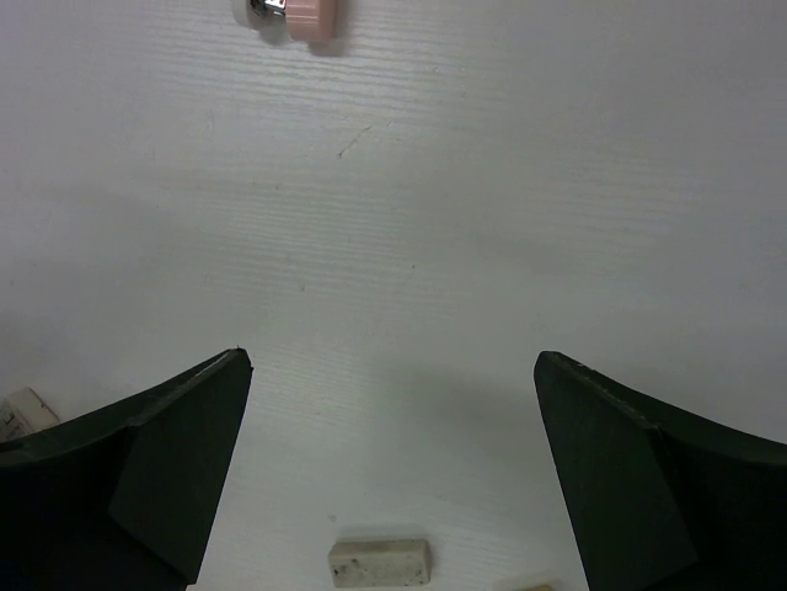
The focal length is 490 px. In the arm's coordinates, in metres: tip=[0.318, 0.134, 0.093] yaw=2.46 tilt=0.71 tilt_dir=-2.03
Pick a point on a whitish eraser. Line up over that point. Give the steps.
Whitish eraser: pixel (379, 563)
Spot straight below the gripper: (425, 307)
Error right in the image ≈ -0.023 m
Error up in the image ≈ -0.137 m
Image right, in the arm's axes = (cos(yaw), sin(yaw)) = (cos(2.46), sin(2.46)) = (-0.777, 0.630)
Image up, in the arm's axes = (-sin(yaw), cos(yaw)) = (-0.630, -0.777)
Move = error right * image right + error up * image up = -0.023 * (-0.777, 0.630) + (-0.137) * (-0.630, -0.777) = (0.104, 0.092) m
Target = tip + move = (0.318, 0.134) + (0.104, 0.092) = (0.422, 0.226) m
Length of the move = sqrt(0.104^2 + 0.092^2) = 0.139 m
Lined up before the move (within 0.02 m)? 0.139 >= 0.02, so no
